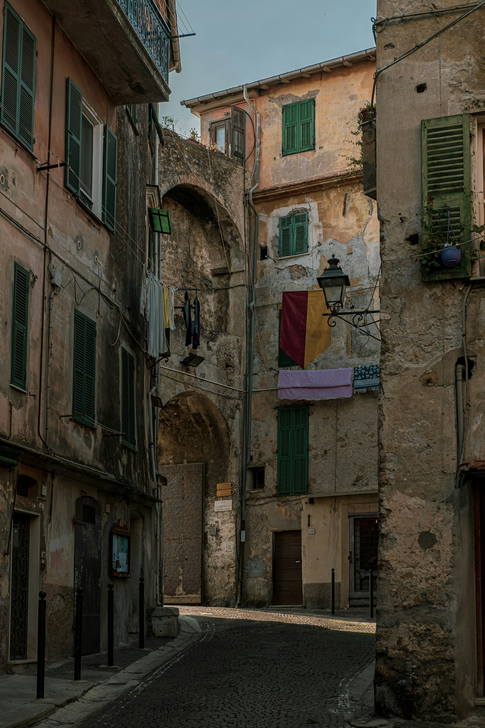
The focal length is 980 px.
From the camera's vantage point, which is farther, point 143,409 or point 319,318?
point 319,318

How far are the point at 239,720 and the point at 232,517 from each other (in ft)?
55.1

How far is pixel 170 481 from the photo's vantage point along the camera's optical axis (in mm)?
25781

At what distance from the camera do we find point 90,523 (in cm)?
1355

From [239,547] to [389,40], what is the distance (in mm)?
16997

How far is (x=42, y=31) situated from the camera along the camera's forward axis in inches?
507

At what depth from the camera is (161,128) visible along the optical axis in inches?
903

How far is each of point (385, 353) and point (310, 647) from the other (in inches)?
201

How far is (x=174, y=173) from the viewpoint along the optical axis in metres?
24.1

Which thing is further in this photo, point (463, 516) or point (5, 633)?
point (5, 633)

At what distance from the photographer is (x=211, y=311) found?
25797 mm

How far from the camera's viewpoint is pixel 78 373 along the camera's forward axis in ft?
44.1

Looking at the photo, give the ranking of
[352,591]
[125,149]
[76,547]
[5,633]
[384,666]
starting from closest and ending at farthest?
[384,666] → [5,633] → [76,547] → [125,149] → [352,591]

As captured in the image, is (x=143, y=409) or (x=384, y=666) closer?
(x=384, y=666)

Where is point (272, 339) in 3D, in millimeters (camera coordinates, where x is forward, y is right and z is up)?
(25188, 770, 630)

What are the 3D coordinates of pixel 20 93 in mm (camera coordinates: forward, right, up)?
(11875, -2701, 3284)

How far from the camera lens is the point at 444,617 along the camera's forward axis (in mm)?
8258

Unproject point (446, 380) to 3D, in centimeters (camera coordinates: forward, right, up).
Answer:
(877, 183, -15)

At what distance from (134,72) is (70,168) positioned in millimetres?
2628

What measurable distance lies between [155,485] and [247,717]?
32.6ft

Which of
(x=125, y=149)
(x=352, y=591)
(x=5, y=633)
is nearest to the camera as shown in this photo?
(x=5, y=633)

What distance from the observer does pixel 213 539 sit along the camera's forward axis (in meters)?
24.9

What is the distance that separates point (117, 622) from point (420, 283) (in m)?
7.88
